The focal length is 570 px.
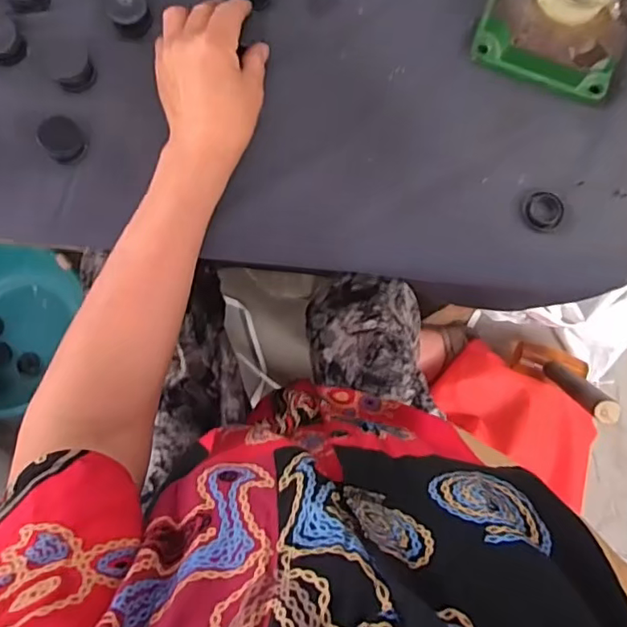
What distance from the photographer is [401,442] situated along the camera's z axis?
0.422 metres

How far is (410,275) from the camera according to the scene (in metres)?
0.466

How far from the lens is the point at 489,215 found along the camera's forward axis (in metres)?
0.459

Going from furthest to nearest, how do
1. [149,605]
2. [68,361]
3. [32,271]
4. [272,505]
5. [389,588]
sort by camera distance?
[32,271], [68,361], [272,505], [149,605], [389,588]

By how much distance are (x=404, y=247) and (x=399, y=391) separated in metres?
0.149

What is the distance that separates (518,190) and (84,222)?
35.2 centimetres

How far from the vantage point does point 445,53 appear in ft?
1.575

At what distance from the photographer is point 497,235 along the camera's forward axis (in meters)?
0.459

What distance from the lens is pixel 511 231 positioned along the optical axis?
1.507 feet

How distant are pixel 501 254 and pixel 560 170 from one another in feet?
0.280

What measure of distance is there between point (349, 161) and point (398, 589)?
32.7 centimetres

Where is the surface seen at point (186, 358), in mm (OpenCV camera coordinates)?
(-116, 41, 519)

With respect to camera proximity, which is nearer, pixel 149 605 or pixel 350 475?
pixel 149 605

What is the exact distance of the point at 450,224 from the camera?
46.0cm

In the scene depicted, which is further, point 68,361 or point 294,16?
point 294,16

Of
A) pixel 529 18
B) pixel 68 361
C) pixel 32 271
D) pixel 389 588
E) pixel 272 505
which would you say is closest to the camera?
pixel 389 588

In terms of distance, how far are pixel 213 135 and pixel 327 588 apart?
1.008ft

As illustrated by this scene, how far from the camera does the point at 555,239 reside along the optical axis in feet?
1.508

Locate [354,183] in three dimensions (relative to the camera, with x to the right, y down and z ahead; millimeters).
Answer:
(33, -106, 460)

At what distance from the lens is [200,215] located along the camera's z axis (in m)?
0.415

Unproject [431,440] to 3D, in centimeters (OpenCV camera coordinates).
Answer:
(8.9, 9.6, 42.8)

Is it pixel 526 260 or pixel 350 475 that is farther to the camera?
pixel 526 260

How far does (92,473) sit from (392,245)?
0.912 feet
